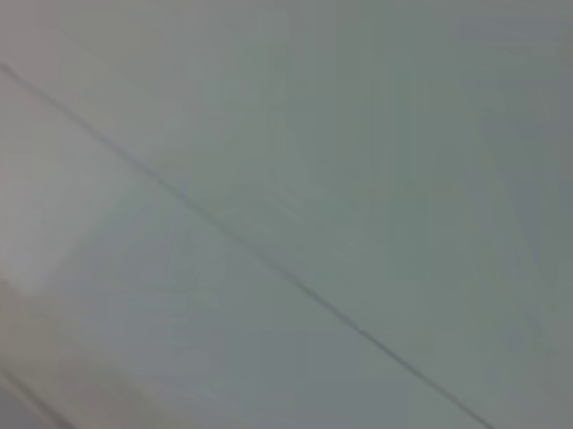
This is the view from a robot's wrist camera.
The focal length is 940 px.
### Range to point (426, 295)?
Somewhere near 57.1 cm.

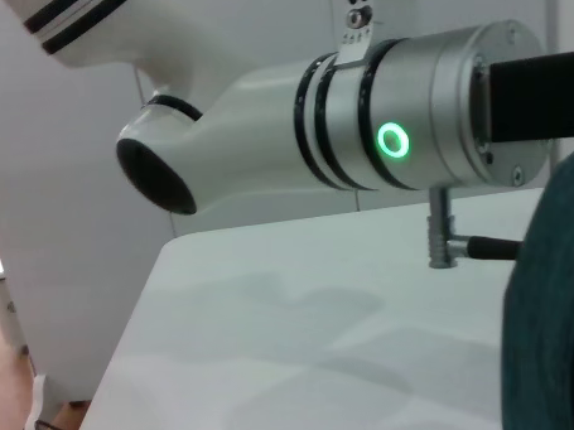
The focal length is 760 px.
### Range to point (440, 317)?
Somewhere near 47.8 cm.

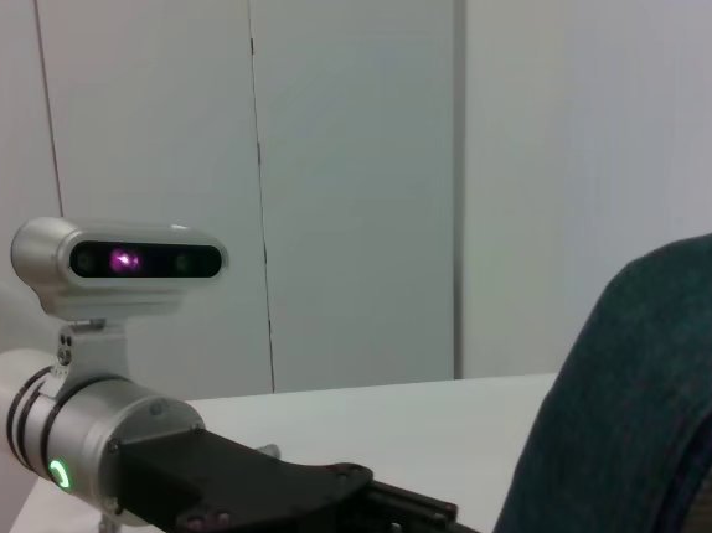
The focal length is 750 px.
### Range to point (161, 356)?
Somewhere near 137.7 cm.

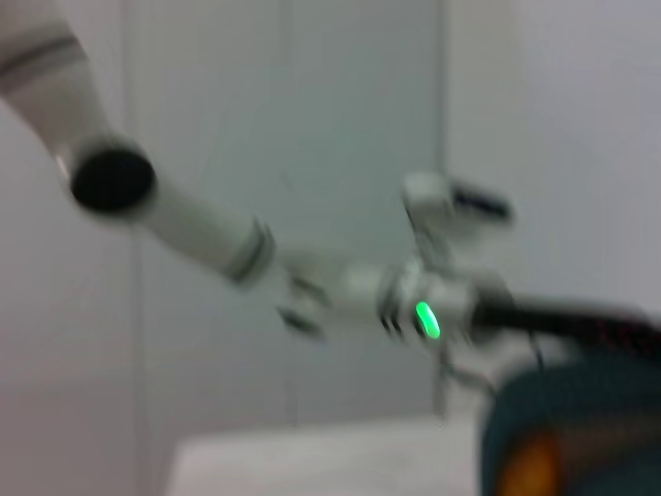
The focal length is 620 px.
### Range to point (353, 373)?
Somewhere near 148.5 cm.

